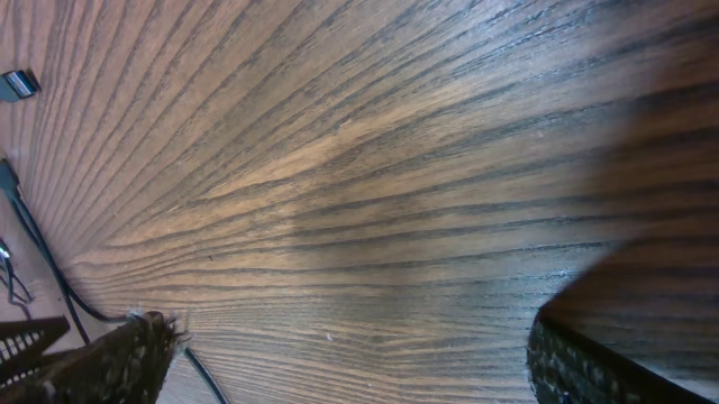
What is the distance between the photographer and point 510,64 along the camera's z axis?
0.243 feet

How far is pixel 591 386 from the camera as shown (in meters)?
0.071

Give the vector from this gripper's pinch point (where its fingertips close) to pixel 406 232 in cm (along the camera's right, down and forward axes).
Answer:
(1.5, -2.5, 1.1)

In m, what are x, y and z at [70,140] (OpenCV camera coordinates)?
(-0.161, -0.034, 0.203)

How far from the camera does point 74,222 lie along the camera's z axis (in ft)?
0.848

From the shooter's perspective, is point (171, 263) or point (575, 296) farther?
point (171, 263)

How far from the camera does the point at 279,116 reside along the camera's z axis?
0.113 metres

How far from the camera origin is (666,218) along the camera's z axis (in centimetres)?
7.1

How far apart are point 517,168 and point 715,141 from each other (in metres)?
0.032

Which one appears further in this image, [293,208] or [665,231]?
[293,208]

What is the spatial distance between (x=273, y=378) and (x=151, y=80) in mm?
155

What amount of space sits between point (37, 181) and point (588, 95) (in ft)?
1.113

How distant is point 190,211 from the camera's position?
0.165 metres

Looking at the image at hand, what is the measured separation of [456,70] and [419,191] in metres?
0.032

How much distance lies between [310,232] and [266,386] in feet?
0.402

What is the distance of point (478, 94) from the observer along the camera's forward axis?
0.080 metres

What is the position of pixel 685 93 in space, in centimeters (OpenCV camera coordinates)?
(5.7, -1.8, 6.2)

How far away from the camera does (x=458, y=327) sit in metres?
0.111

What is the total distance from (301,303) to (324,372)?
0.038 meters

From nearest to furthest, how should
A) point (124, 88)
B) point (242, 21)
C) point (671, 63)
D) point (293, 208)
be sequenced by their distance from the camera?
point (671, 63), point (242, 21), point (293, 208), point (124, 88)

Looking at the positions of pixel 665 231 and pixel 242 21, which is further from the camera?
pixel 242 21

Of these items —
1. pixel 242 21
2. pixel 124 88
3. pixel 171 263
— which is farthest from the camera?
pixel 171 263

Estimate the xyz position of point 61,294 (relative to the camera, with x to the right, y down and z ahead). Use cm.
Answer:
(-30.6, 9.8, 37.4)

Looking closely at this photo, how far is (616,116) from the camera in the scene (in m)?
0.068

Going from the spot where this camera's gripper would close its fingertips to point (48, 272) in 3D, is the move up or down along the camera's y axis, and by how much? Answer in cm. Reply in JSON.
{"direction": "down", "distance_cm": 3.8}

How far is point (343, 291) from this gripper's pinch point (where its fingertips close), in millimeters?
38

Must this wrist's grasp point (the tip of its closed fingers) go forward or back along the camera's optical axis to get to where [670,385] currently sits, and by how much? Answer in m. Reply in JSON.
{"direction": "back", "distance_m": 0.034}
